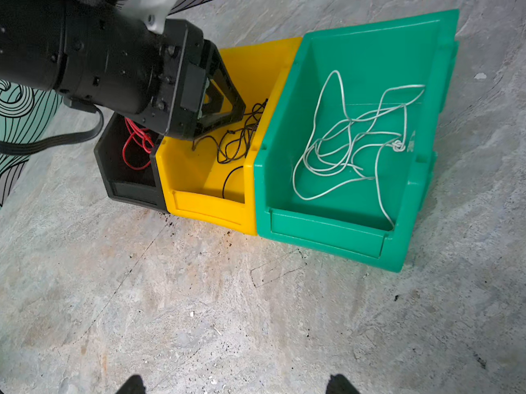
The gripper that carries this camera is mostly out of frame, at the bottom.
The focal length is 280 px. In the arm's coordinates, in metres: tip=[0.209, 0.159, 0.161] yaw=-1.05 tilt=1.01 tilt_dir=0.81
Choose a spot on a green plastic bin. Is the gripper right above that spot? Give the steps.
Green plastic bin: at (403, 51)
Going straight down, the gripper lands at: (312, 385)
Offset right in the image ≈ 0.119 m
Offset up in the image ≈ 0.229 m
Image right, in the arm's axes = (cos(yaw), sin(yaw)) = (cos(-1.05), sin(-1.05)) = (0.498, -0.867)
Image up, in the arm's axes = (-sin(yaw), cos(yaw)) = (0.867, 0.498)
Move = offset right × image right + offset up × image up = 0.119 × (0.498, -0.867) + 0.229 × (0.867, 0.498) = (0.258, 0.011) m
New position = tip + move = (0.209, 0.159) + (0.258, 0.011) = (0.467, 0.170) m
Distance to move = √(0.258² + 0.011²) = 0.258 m
Lined up (within 0.02 m)? 0.258 ≥ 0.02, so no
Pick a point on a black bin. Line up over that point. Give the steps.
Black bin: at (131, 186)
Going straight down, the gripper lands at: (312, 385)
Offset right in the image ≈ -0.189 m
Offset up in the image ≈ 0.212 m
Image right, in the arm's axes = (cos(yaw), sin(yaw)) = (cos(-1.05), sin(-1.05)) = (0.498, -0.867)
Image up, in the arm's axes = (-sin(yaw), cos(yaw)) = (0.867, 0.498)
Move = offset right × image right + offset up × image up = -0.189 × (0.498, -0.867) + 0.212 × (0.867, 0.498) = (0.090, 0.269) m
New position = tip + move = (0.209, 0.159) + (0.090, 0.269) = (0.299, 0.428) m
Distance to move = √(0.090² + 0.269²) = 0.284 m
Lined up to begin with (within 0.02 m)? 0.284 ≥ 0.02, so no
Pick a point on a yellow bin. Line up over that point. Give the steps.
Yellow bin: at (194, 175)
Going straight down, the gripper lands at: (312, 385)
Offset right in the image ≈ -0.107 m
Offset up in the image ≈ 0.212 m
Image right, in the arm's axes = (cos(yaw), sin(yaw)) = (cos(-1.05), sin(-1.05)) = (0.498, -0.867)
Image up, in the arm's axes = (-sin(yaw), cos(yaw)) = (0.867, 0.498)
Move = offset right × image right + offset up × image up = -0.107 × (0.498, -0.867) + 0.212 × (0.867, 0.498) = (0.131, 0.198) m
New position = tip + move = (0.209, 0.159) + (0.131, 0.198) = (0.340, 0.357) m
Distance to move = √(0.131² + 0.198²) = 0.237 m
Lined up to begin with (within 0.02 m)? 0.237 ≥ 0.02, so no
